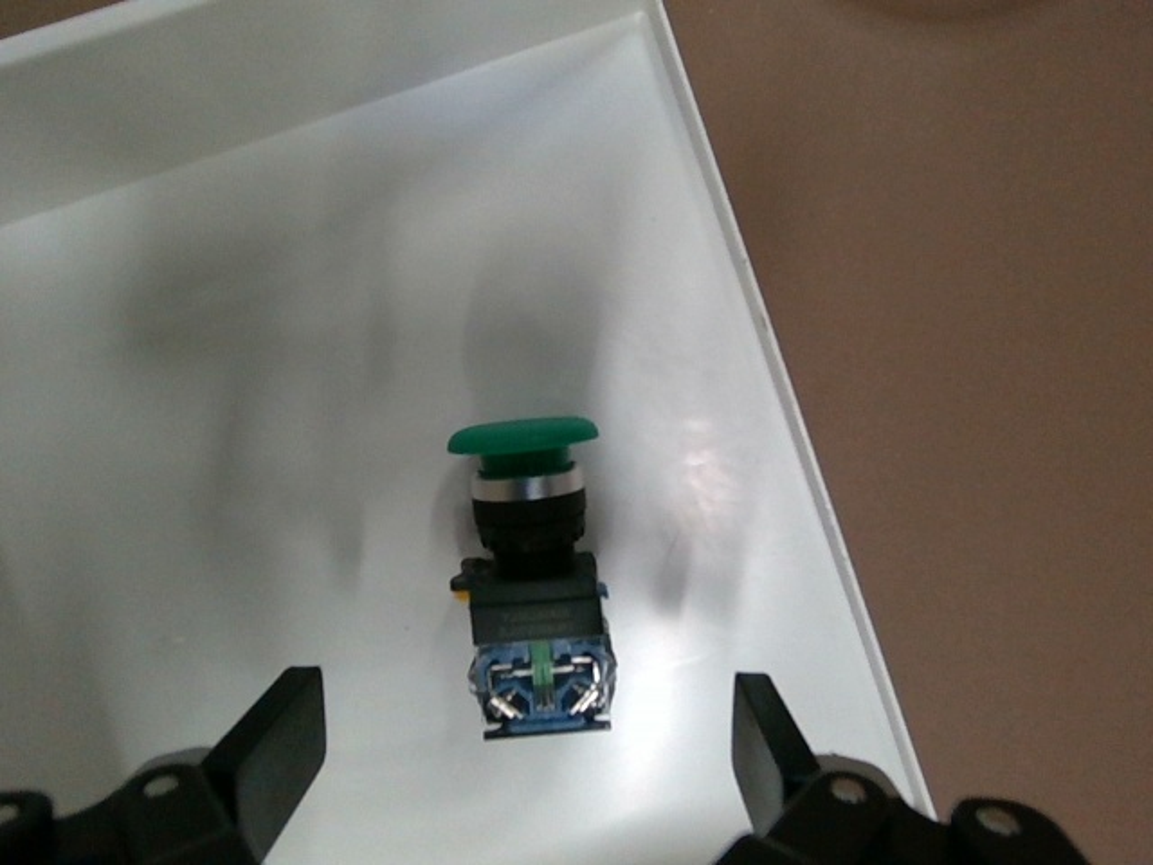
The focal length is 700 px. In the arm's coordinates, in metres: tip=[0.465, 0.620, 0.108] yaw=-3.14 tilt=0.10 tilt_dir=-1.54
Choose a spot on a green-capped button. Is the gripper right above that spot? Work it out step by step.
Green-capped button: at (528, 541)
Spot straight below the gripper: (538, 668)
Gap right in the image ~ -0.002 m
Gap up in the image ~ 0.032 m
Image right, in the arm's axes = (cos(yaw), sin(yaw)) = (cos(-3.14), sin(-3.14)) = (-1.000, -0.002)
Image up, in the arm's axes = (-sin(yaw), cos(yaw)) = (0.002, -1.000)
Move = gap right * image right + gap up * image up = -0.002 * (-1.000, -0.002) + 0.032 * (0.002, -1.000) = (0.002, -0.032) m
Goal = tip + move = (0.465, 0.620) + (0.002, -0.032) = (0.467, 0.588) m
Distance to move = sqrt(0.002**2 + (-0.032)**2) = 0.032 m
Lined up (within 0.02 m)? 0.032 >= 0.02, so no
